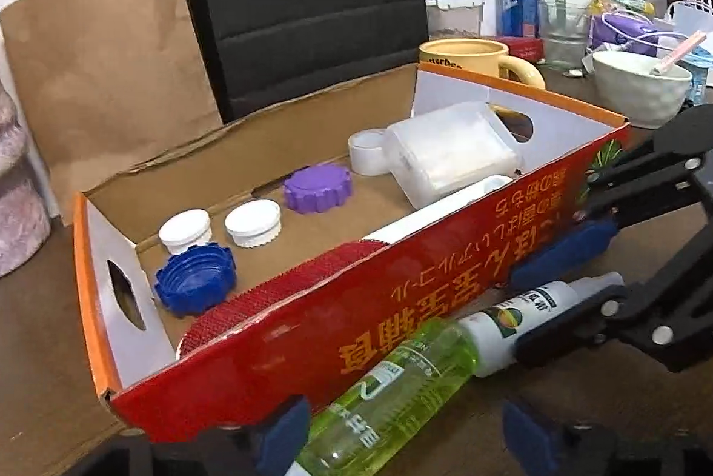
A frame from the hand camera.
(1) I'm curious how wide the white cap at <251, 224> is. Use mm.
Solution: about 37 mm
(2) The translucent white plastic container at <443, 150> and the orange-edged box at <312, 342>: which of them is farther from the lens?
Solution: the translucent white plastic container
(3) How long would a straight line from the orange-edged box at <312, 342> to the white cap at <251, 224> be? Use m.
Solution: about 0.164 m
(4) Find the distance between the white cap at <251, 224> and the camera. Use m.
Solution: about 0.289 m
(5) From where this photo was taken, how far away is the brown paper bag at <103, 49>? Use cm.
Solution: about 33.0 cm
